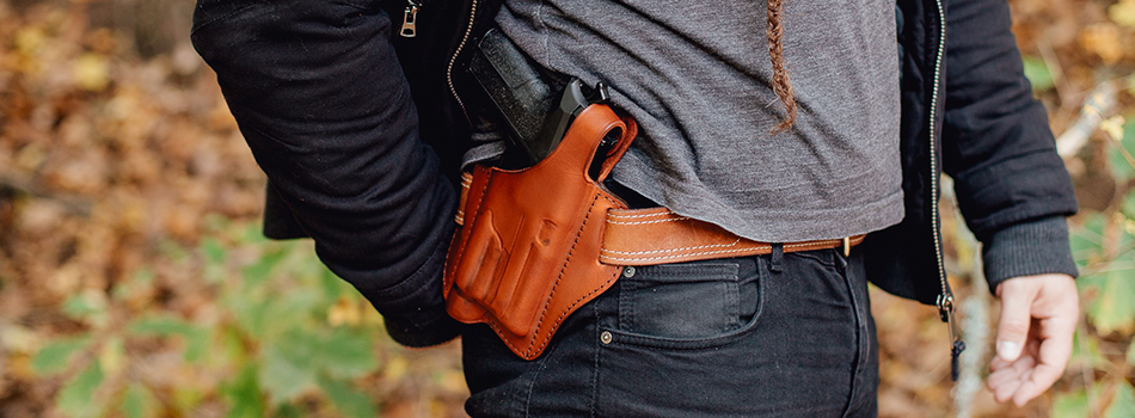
Q: 3 inches wide hole, the brown leather holster pass or not
A: nope
Q: What is the distance between the camera and the brown leather holster? Tell me briefly.
A: About 22.6 inches.
Q: What's the camera's distance to the jean pocket at pixel 683,301? Answer in a sentence.
A: Its depth is about 21.4 inches.
Q: How long is the brown leather holster physically? Tell me briefly.
A: Best guess, 7.4 inches.
